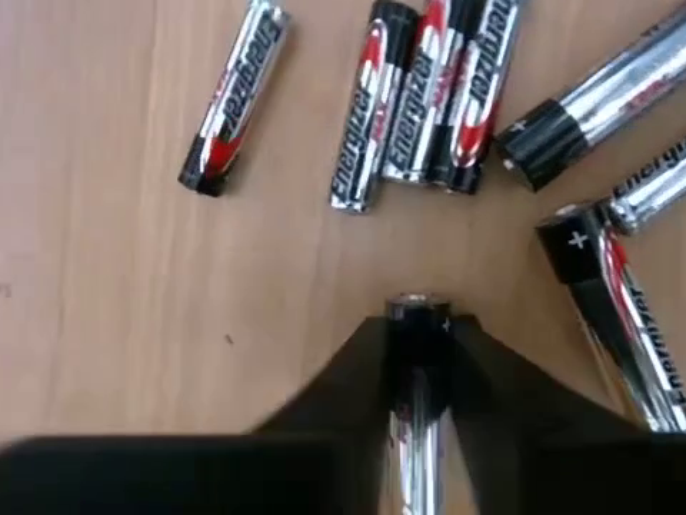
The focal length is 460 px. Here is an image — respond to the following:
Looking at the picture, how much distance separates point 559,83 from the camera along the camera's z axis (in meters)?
0.090

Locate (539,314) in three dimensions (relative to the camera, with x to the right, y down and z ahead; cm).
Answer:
(4.3, 1.2, 9.8)

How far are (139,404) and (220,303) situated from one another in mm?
37

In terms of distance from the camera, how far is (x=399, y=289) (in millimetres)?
105

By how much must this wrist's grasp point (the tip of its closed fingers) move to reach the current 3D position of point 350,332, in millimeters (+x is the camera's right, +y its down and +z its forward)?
(-17, -3, 1)

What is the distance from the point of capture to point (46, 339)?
0.419ft

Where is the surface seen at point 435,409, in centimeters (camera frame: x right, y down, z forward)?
(2.0, 3.3, 9.9)

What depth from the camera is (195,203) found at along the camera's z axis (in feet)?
0.368

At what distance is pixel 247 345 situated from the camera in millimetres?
115

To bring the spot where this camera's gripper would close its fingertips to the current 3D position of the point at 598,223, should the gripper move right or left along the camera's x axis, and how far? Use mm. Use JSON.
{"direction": "right", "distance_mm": 29}

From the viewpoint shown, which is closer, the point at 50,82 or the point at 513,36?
the point at 513,36

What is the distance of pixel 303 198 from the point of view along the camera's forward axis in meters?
0.106

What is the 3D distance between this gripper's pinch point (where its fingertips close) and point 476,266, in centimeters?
2.2

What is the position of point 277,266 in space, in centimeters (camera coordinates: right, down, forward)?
(-1.5, 0.2, 11.0)

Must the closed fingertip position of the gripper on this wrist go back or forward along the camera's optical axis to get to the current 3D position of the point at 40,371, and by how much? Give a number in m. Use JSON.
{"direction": "forward", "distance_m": 0.022}

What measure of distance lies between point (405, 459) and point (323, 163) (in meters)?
0.069

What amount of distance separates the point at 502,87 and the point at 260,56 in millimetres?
50

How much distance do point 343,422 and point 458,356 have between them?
3.6 centimetres

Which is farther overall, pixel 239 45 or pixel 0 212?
pixel 0 212

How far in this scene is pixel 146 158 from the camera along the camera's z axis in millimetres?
113

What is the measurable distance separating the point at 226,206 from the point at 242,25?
0.040 metres

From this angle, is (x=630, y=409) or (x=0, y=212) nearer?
(x=630, y=409)

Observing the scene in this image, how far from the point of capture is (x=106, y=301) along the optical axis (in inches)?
4.80

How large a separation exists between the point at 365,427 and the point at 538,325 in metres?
0.057

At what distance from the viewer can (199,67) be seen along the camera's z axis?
4.20 inches
